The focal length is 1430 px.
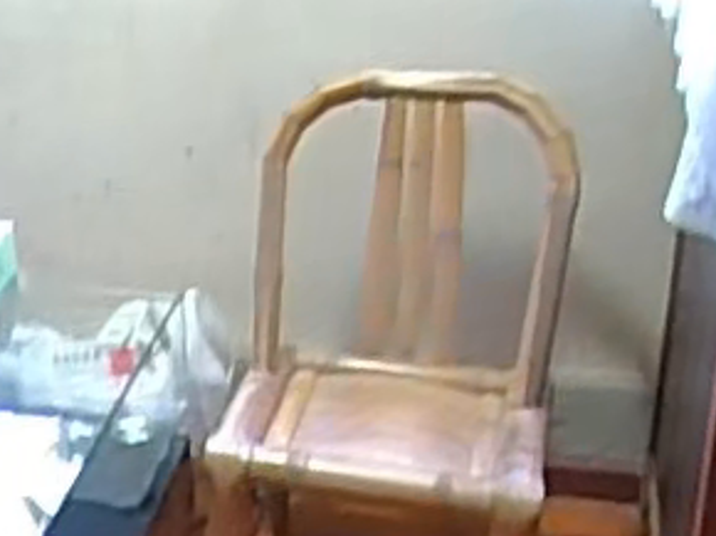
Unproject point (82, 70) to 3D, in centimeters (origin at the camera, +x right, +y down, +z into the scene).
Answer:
(-43.3, -31.1, 222.5)

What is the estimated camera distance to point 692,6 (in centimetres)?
169.3

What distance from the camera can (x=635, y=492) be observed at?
7.283 ft

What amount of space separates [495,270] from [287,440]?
359 mm

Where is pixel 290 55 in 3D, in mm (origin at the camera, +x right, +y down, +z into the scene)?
(-103, -321, 2157)

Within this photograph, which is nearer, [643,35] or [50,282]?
[643,35]

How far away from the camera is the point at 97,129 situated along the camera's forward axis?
2253mm

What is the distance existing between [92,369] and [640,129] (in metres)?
0.864

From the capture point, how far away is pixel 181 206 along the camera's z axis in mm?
2251

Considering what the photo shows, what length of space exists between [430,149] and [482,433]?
1.293 feet

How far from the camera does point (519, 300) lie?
1.879 metres

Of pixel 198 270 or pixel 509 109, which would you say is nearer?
pixel 509 109

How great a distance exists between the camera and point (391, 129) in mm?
1960

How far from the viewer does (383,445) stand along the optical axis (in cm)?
180.5

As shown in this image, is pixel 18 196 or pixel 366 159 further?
pixel 18 196

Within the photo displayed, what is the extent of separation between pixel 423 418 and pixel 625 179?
1.570 feet

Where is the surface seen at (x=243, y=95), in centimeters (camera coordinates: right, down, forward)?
(-17.7, -26.6, 219.5)

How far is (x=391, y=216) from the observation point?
1.989m

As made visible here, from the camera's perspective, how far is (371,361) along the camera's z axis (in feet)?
6.445

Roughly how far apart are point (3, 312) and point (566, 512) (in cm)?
94.6

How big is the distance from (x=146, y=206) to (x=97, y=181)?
0.089 metres
